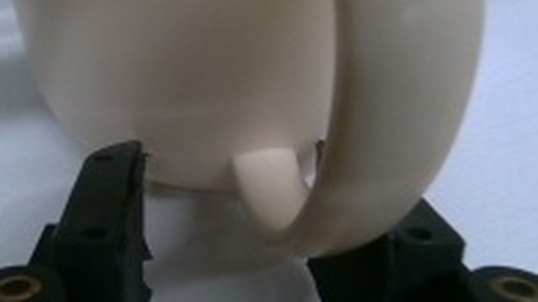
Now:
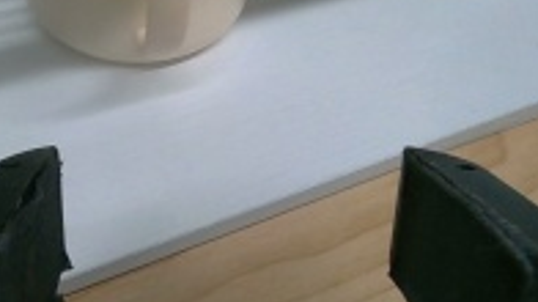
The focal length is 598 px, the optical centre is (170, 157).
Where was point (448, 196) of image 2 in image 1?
on the gripper
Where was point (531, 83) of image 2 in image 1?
out of view
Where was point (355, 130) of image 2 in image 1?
out of view
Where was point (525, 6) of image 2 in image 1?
out of view
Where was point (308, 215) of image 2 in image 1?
out of view
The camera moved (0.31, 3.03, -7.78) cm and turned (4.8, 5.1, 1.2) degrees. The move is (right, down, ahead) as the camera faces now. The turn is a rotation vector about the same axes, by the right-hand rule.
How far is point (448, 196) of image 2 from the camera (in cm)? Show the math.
Match in image 1: it moves with the camera, so can't triangulate
Estimated depth ≈ 8.5 cm
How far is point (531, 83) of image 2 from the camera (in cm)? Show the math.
Match in image 1: out of view, so can't triangulate
Estimated depth ≈ 22.1 cm
